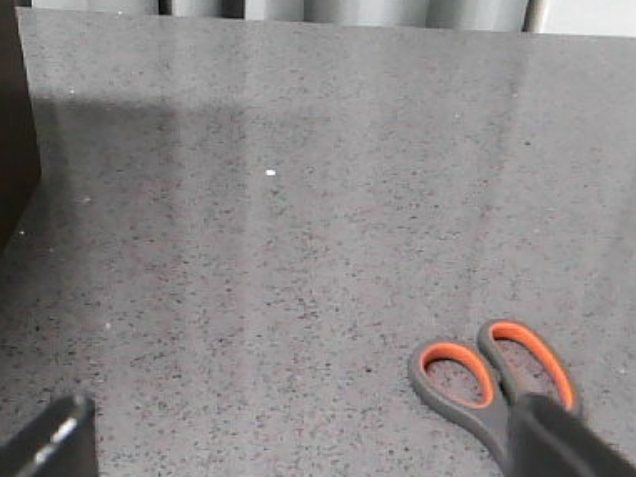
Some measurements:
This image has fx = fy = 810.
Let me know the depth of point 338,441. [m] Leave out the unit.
0.373
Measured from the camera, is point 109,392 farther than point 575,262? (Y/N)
N.
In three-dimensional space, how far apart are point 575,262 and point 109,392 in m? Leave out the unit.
0.275
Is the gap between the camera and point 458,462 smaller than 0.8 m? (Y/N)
Y.
